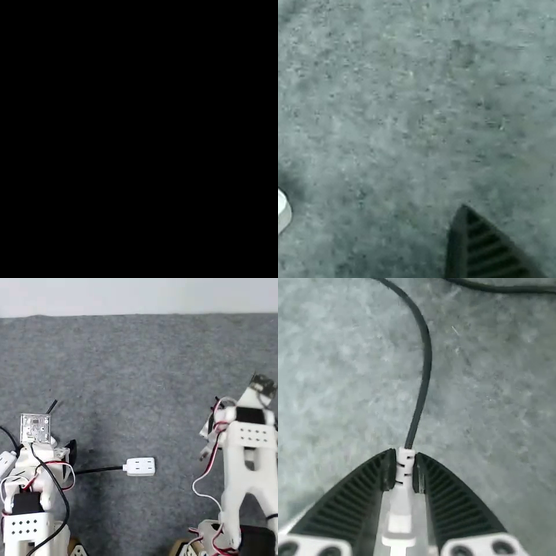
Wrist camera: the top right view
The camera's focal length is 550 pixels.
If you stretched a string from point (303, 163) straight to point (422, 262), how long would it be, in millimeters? About 54 mm.
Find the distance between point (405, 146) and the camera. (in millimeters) About 203 mm.
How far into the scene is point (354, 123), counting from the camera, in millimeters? About 205 mm.
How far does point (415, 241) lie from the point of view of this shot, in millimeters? About 190 mm.
